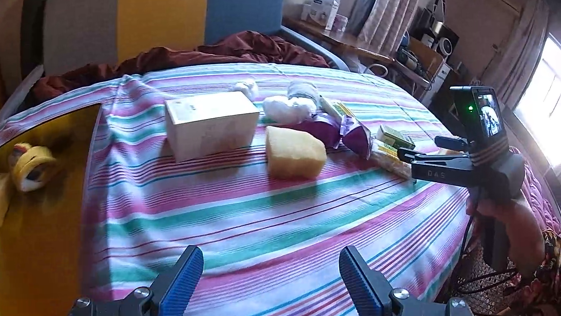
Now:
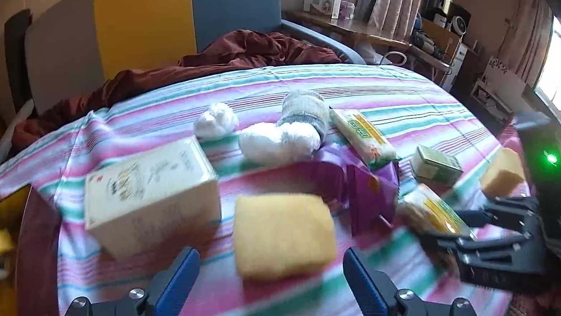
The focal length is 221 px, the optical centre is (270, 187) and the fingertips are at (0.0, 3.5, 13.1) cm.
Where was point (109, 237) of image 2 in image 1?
[185, 136]
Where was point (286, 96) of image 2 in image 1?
[290, 84]
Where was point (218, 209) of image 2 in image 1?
[251, 138]
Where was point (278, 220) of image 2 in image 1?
[295, 138]
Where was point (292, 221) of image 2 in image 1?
[303, 141]
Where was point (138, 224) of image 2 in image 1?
[208, 130]
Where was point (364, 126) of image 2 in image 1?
[344, 110]
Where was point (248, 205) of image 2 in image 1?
[276, 131]
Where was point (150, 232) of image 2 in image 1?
[210, 140]
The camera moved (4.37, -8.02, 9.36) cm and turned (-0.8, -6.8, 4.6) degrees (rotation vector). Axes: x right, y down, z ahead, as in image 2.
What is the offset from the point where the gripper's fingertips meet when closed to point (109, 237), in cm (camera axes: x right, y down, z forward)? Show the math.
Match in image 1: (185, 136)
Lens distortion: too large to triangulate
Depth ≈ 11.6 cm
Right of the camera ≈ -10.8 cm
Down from the camera ≈ 3.3 cm
Offset = (right, down, depth) - fingertips = (-10.8, 3.3, 11.6) - (0.0, 3.5, 13.1) = (-10.8, -0.2, -1.5) cm
Between the fingers? no
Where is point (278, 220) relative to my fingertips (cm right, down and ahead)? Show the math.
Match in image 1: (295, 138)
Lens distortion: small
Corrected for the turn = (295, 138) rotated by (0.8, 6.8, -4.6) degrees = (318, 131)
Parallax in y = 131 - 220 = -89 px
Pixels from centre = 131 - 187 = -56 px
Depth = (focal length * move down - pixels from centre * move ahead) / parallax = (221 * (-8.02) - (-56) * 9.36) / (-89) = (-1772.42 - (-524.16)) / (-89) = -1248.26 / (-89) = 14.0 cm
Right of the camera = (x - centre x) * depth / focal length = (278 - 270) * 14.0 / 221 = 0.5 cm
Down from the camera = (y - centre y) * depth / focal length = (220 - 187) * 14.0 / 221 = 2.1 cm
Offset = (right, down, depth) - fingertips = (0.5, 2.1, 14.0) - (0.0, 3.5, 13.1) = (0.5, -1.4, 0.9) cm
Between the fingers? maybe
